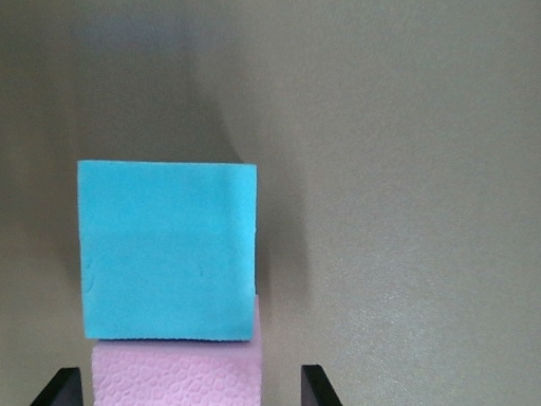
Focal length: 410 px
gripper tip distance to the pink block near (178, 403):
1 inch
